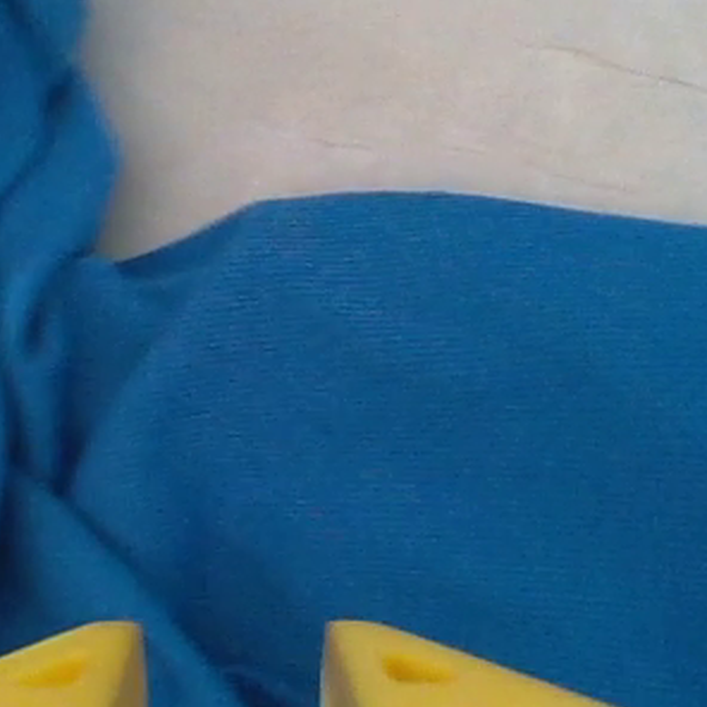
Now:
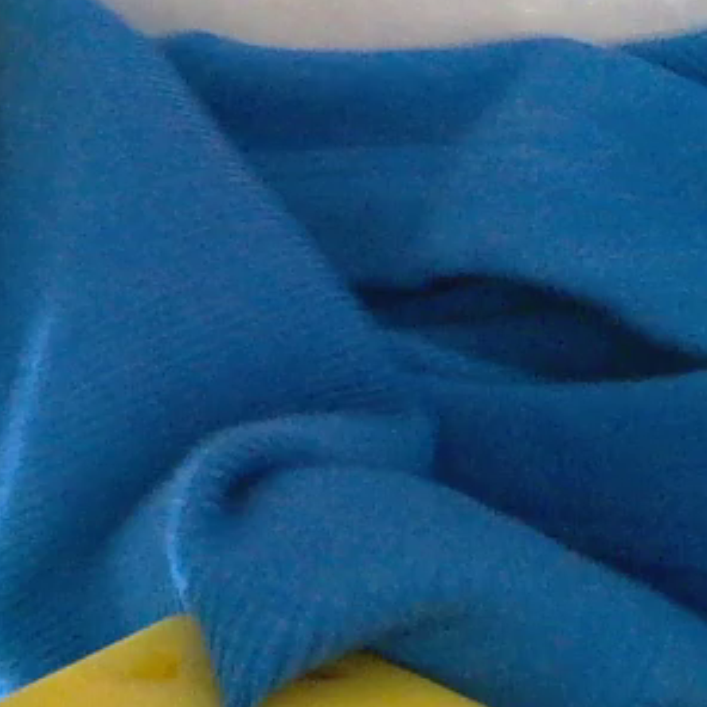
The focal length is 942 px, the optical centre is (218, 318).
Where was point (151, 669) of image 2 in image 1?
on the gripper
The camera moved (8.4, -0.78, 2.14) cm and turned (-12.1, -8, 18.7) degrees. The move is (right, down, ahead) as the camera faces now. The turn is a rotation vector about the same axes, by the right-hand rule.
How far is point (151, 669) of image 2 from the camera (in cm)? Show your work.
In image 1: it moves with the camera, so can't triangulate
Depth by eye ~ 8.0 cm
